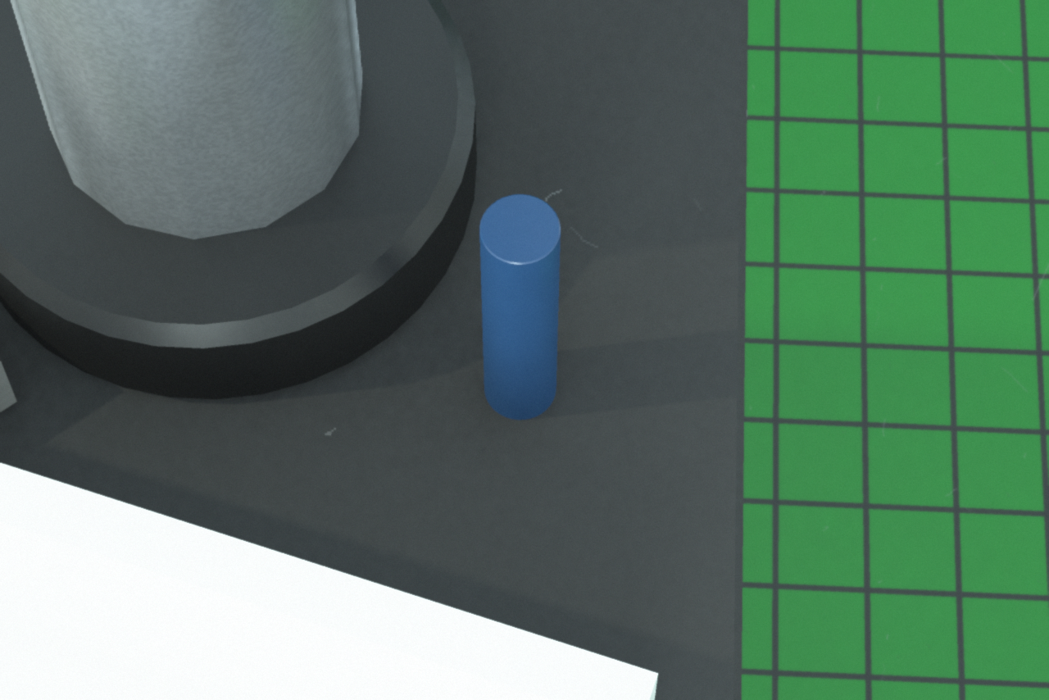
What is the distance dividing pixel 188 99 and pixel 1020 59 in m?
0.950

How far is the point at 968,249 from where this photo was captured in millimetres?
1374

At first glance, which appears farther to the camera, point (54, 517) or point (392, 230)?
point (392, 230)

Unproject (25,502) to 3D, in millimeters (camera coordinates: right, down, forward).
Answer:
(-102, 31, 528)

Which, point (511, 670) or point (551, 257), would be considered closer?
point (511, 670)

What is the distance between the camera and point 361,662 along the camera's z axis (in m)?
0.528

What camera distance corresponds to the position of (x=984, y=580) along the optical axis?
4.228 feet

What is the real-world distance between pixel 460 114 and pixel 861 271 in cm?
77.4

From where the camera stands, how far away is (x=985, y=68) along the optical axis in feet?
4.678

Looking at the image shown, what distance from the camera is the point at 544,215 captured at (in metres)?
0.555

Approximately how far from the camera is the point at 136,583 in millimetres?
531

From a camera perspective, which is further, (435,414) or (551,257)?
(435,414)

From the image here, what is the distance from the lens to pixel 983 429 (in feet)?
4.352

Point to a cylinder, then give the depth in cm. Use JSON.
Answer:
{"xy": [519, 304], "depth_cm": 56.6}

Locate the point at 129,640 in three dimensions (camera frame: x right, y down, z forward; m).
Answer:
(-0.087, 0.064, 0.568)

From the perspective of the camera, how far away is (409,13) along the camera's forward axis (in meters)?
0.630

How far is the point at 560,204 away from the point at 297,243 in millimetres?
77

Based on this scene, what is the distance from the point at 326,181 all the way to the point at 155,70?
0.254 feet
